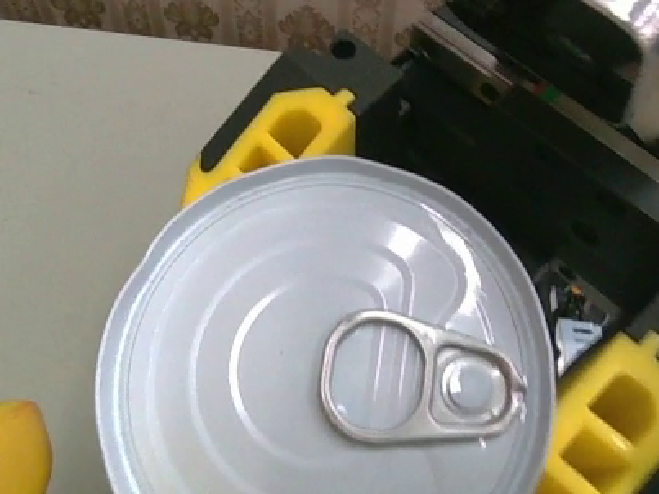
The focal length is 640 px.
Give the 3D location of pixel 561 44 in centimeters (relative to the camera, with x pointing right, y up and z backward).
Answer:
(3.6, 3.1, -9.6)

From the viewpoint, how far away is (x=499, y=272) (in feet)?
0.35

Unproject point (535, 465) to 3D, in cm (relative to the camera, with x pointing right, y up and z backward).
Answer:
(3.1, -3.3, -9.8)

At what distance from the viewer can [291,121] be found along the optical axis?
0.14 metres

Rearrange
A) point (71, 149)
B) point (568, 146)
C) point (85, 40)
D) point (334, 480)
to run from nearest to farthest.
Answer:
point (334, 480) < point (568, 146) < point (71, 149) < point (85, 40)

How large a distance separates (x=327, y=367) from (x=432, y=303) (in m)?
0.02

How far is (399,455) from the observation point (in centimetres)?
9.9

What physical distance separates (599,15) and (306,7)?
700 millimetres

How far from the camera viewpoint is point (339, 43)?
150mm

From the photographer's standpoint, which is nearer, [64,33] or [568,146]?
[568,146]

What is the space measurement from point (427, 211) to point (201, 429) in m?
0.05

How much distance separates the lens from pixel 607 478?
0.12m

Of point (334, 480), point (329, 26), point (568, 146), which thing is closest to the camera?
point (334, 480)

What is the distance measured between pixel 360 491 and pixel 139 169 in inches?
5.98

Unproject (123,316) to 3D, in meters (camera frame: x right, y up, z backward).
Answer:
(-0.034, -0.011, -0.107)

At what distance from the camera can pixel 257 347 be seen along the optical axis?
0.10m

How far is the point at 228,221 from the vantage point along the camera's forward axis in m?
0.11

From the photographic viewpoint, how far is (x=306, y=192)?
11.1cm

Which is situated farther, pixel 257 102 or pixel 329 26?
pixel 329 26

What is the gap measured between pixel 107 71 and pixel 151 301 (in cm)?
16.5

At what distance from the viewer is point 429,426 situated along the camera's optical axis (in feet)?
0.32

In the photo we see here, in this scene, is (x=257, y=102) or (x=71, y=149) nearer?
(x=257, y=102)

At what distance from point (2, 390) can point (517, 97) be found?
0.15 m
